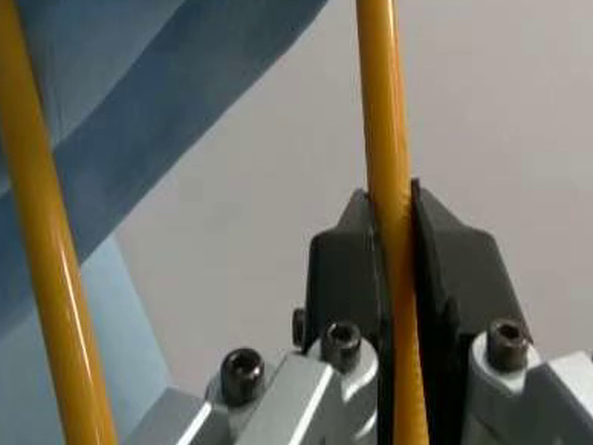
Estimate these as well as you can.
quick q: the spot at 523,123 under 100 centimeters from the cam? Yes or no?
yes
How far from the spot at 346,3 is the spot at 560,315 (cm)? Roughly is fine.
about 42 centimeters
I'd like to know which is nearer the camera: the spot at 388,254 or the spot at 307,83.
the spot at 388,254
